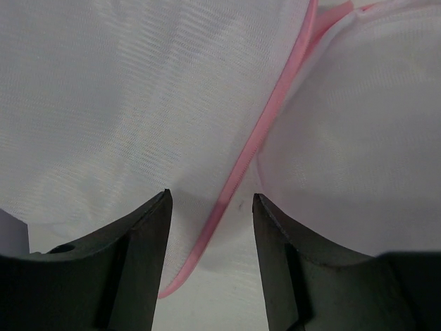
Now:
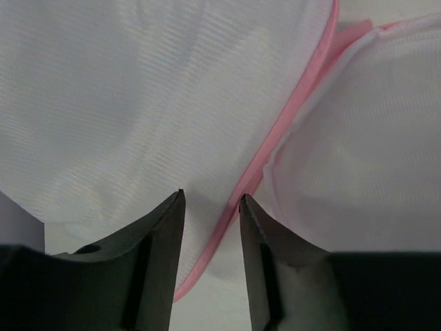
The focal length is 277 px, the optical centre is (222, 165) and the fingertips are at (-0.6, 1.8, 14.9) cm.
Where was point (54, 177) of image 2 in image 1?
[38, 179]
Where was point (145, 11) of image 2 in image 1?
[121, 2]
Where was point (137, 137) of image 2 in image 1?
[121, 134]
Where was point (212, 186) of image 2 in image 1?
[202, 182]
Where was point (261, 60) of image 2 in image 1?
[243, 50]
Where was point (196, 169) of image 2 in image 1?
[185, 163]
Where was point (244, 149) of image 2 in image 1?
[232, 141]
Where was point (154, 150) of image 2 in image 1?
[139, 146]
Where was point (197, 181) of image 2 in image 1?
[186, 176]
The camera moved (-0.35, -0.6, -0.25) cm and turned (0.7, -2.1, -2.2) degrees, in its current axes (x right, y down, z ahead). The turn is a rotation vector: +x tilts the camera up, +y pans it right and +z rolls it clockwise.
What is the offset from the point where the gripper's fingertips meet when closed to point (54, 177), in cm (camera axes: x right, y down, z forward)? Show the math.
Match in image 1: (38, 179)
Lens distortion: small
Without the rotation = (38, 179) rotated by (-0.7, 2.1, 2.2) degrees = (52, 175)
Parallax in x = 52 − 54 = -2 px, too small to triangulate
Depth ≈ 15.3 cm
Right of the camera = (x − centre x) × depth ÷ focal length = (54 − 222) × 15.3 ÷ 277 = -9.3 cm
Down from the camera = (y − centre y) × depth ÷ focal length = (177 − 165) × 15.3 ÷ 277 = 0.7 cm
From the fingertips = (right, down, depth) − fingertips = (-9.3, 0.7, 15.3) − (-0.6, 1.8, 14.9) = (-8.7, -1.1, 0.4) cm
Would the fingertips close on that exact spot? no
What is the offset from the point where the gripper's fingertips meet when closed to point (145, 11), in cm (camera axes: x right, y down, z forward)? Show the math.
Match in image 1: (121, 2)
Lens distortion: small
Without the rotation = (121, 2) rotated by (-0.7, 2.1, 2.2) degrees = (139, 5)
Parallax in x = 139 − 145 = -6 px, too small to triangulate
Depth ≈ 13.5 cm
Right of the camera = (x − centre x) × depth ÷ focal length = (145 − 222) × 13.5 ÷ 277 = -3.8 cm
Down from the camera = (y − centre y) × depth ÷ focal length = (11 − 165) × 13.5 ÷ 277 = -7.5 cm
From the fingertips = (right, down, depth) − fingertips = (-3.8, -7.5, 13.5) − (-0.6, 1.8, 14.9) = (-3.2, -9.3, -1.4) cm
Would the fingertips close on that exact spot? no
